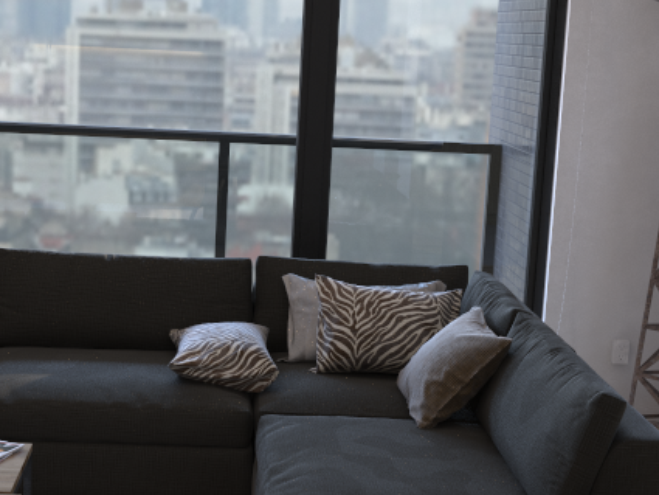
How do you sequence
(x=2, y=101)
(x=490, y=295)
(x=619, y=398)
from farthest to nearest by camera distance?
(x=2, y=101)
(x=490, y=295)
(x=619, y=398)

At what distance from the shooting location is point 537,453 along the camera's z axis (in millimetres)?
3493

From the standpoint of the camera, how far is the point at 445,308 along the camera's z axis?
185 inches

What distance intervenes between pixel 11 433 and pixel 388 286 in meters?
1.43

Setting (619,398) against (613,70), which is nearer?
(619,398)

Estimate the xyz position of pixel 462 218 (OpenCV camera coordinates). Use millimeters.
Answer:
(533, -118, 5539)

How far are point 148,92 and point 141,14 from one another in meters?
0.30

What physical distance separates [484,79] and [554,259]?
0.77 meters

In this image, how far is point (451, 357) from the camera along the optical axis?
4.13 metres

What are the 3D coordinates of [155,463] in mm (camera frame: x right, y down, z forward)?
(-539, 669, 4246)

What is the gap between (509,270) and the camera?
559 centimetres

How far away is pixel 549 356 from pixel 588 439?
501mm

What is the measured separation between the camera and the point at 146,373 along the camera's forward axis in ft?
14.7

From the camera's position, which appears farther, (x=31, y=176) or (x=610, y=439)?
(x=31, y=176)

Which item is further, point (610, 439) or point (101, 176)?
point (101, 176)

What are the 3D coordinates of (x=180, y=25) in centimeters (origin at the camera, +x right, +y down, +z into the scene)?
(-58, -86, 533)

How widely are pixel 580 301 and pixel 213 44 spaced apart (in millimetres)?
1785

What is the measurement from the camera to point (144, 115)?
5.38 m

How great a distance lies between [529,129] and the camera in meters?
5.51

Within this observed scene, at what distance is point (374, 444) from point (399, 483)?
319 millimetres

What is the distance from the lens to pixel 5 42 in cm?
529

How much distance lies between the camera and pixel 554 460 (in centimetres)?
340

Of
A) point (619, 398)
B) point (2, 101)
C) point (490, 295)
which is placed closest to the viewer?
point (619, 398)
